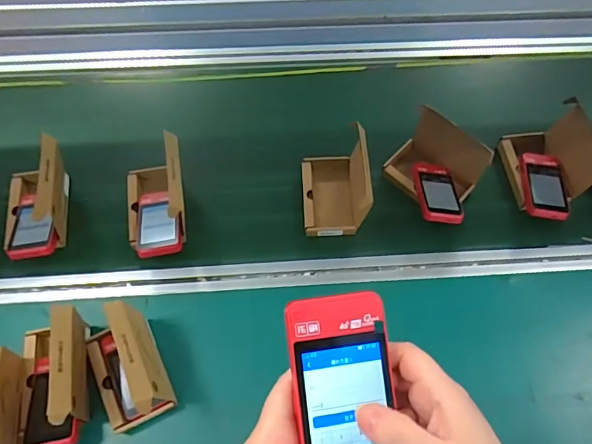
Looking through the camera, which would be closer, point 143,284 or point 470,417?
point 470,417

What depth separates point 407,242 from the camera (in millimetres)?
810

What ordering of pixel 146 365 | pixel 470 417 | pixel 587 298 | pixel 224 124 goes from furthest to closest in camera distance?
pixel 224 124 → pixel 587 298 → pixel 146 365 → pixel 470 417

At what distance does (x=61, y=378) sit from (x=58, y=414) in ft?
0.128

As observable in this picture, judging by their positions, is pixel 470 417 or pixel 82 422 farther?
pixel 82 422

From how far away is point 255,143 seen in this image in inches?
55.10

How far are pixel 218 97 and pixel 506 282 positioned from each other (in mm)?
895

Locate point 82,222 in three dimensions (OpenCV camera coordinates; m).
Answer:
(-0.352, 0.002, 0.817)

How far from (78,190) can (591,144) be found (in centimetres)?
86.8

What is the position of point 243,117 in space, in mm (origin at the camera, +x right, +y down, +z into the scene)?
(-145, -293, 1356)

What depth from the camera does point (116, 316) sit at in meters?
0.601

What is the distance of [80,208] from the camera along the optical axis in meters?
0.825

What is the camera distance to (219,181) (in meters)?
1.411

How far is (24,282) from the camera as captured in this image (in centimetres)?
77.4

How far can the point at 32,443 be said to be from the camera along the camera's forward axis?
0.608m

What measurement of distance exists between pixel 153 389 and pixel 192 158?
0.877 meters

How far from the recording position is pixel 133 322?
2.033 feet

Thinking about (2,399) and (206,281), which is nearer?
(2,399)

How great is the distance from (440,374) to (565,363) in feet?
1.705

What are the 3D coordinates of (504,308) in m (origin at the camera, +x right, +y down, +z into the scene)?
(0.329, 0.136, 0.735)

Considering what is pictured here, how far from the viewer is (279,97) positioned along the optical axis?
1342 mm

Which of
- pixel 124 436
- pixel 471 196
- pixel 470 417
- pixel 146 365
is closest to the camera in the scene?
pixel 470 417

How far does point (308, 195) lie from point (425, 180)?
199 millimetres
